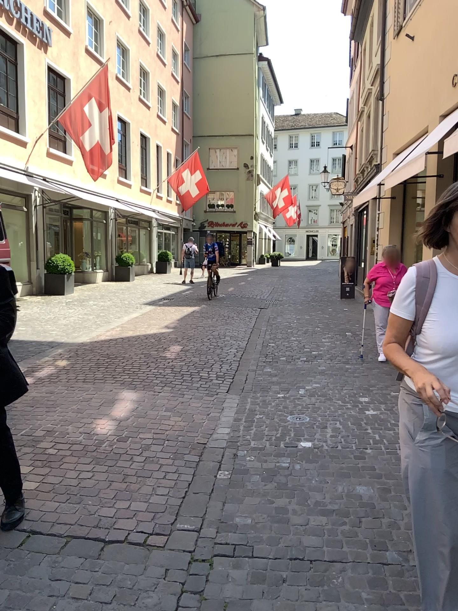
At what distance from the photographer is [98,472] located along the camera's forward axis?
336 centimetres

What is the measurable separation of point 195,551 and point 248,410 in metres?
2.18

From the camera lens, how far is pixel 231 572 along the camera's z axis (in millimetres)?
2404

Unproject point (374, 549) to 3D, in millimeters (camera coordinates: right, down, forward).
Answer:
(725, 1229, 2551)

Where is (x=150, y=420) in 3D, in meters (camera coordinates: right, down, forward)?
(-0.69, 1.00, 4.39)

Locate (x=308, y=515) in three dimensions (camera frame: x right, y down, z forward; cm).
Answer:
(44, 120, 288)

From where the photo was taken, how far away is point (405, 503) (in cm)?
295

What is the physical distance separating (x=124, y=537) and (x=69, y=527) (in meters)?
0.31

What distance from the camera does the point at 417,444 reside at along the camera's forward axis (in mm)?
1773

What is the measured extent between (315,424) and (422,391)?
2754 mm

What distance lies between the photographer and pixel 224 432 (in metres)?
4.18

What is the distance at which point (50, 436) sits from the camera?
3.90m

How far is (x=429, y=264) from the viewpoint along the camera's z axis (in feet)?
5.91

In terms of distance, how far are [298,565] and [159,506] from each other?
92 centimetres

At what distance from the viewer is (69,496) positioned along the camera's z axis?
3035mm

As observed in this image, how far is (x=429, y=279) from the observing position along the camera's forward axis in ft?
5.82
